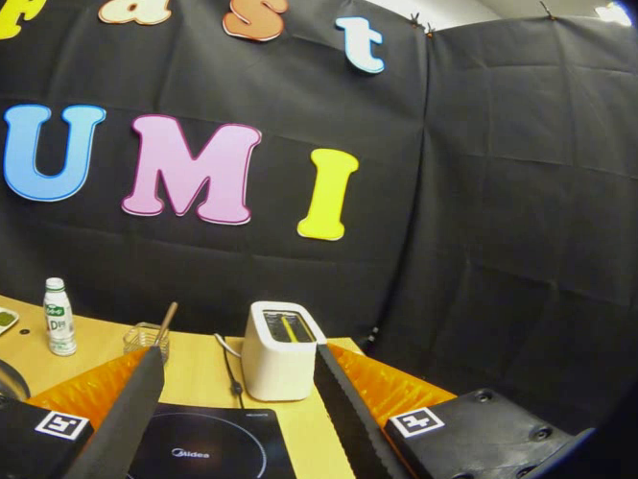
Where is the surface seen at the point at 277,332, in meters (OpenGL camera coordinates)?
(-0.069, -0.198, -0.549)

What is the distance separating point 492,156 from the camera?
0.937 metres

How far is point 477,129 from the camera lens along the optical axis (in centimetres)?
98.2

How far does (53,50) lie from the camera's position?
0.492 meters

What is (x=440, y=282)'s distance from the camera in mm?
1044

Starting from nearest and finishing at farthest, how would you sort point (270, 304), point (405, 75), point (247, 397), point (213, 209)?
point (247, 397) < point (270, 304) < point (213, 209) < point (405, 75)

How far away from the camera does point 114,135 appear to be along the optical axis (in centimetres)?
67.6

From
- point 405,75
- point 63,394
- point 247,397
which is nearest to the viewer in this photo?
point 63,394

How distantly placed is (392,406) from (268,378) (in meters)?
0.483

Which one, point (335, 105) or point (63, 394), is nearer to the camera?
point (63, 394)

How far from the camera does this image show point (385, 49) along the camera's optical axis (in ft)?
3.376

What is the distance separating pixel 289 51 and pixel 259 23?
166mm

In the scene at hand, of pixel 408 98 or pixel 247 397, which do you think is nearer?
pixel 247 397

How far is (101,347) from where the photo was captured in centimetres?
53.5

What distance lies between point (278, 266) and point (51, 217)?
0.725m

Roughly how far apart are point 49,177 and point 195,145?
18.00 inches

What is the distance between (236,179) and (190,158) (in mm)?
151

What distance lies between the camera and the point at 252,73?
2.701 feet

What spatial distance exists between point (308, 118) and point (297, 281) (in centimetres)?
59.8

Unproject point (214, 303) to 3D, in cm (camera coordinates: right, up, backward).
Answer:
(-31.2, -23.0, -89.0)

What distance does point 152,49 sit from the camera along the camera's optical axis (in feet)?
2.196

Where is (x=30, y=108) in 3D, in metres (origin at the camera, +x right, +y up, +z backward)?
(-0.810, 0.427, -0.510)
